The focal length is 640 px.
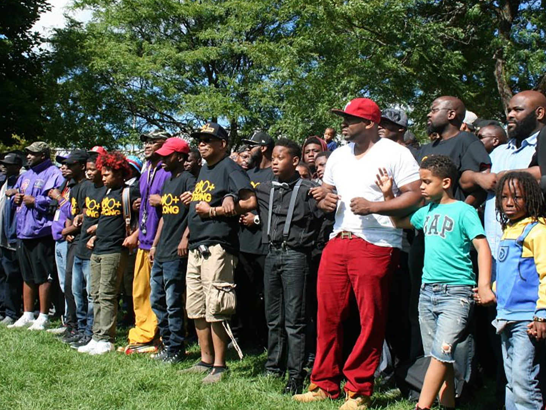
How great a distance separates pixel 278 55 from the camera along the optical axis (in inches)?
796

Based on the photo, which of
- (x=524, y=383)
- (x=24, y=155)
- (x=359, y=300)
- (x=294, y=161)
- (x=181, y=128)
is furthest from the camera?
(x=181, y=128)

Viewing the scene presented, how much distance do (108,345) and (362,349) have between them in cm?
367

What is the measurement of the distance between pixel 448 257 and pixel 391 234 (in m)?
0.57

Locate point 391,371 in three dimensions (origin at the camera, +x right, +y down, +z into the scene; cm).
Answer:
(109, 152, 591)

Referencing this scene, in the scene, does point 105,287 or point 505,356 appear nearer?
point 505,356

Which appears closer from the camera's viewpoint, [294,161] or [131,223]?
[294,161]

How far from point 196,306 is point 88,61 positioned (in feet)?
87.5

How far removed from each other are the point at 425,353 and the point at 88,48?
2836 centimetres

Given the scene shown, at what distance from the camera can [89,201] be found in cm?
802

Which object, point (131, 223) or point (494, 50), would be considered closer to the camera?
point (131, 223)

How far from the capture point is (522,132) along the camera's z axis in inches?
226

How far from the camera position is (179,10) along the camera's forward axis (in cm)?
3090

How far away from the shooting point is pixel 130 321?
9576mm

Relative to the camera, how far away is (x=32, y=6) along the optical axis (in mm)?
27309

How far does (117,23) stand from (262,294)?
2657cm

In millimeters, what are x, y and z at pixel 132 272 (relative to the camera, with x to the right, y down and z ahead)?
(-1991, 959, 9093)

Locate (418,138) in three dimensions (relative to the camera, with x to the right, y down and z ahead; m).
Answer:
(4.04, -1.85, 17.93)

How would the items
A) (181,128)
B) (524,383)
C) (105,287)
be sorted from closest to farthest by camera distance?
1. (524,383)
2. (105,287)
3. (181,128)

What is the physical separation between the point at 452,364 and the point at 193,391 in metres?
2.33

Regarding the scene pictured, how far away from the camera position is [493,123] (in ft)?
22.7

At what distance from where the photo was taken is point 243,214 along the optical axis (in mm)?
6736

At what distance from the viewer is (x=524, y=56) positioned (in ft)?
49.5
